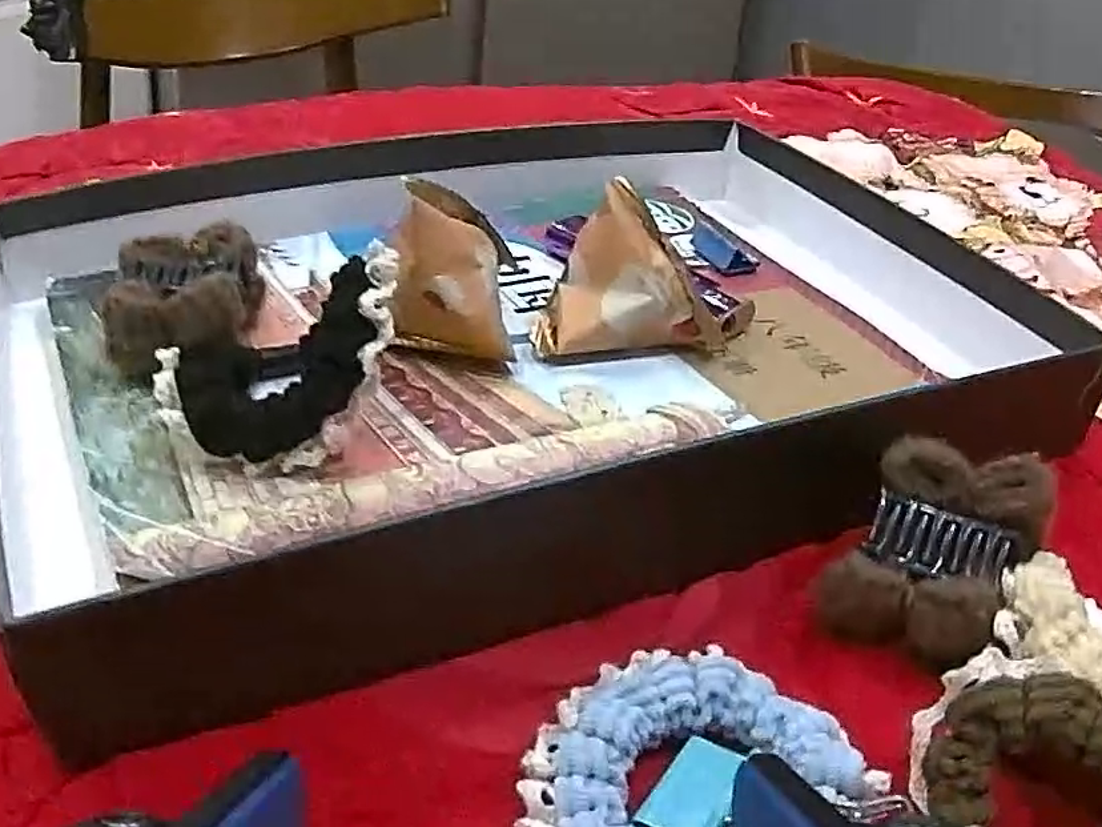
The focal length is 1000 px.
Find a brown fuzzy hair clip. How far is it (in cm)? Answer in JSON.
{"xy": [918, 589], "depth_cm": 21.1}
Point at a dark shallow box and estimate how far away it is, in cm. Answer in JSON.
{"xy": [112, 661], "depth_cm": 16.8}
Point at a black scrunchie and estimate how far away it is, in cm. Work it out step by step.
Location: (238, 426)
Endpoints: (189, 428), (377, 325)
Apparent span = √((377 - 189)² + (428 - 325)²) = 214 px
True span ≈ 5.3 cm
Distance = focal length × true span / apparent span = 1000 × 5.3 / 214 = 24.8 cm
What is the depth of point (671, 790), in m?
0.173
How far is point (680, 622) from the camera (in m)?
0.225
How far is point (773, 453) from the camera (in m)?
0.219
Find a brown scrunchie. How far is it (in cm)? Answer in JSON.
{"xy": [1096, 746], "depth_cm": 15.7}
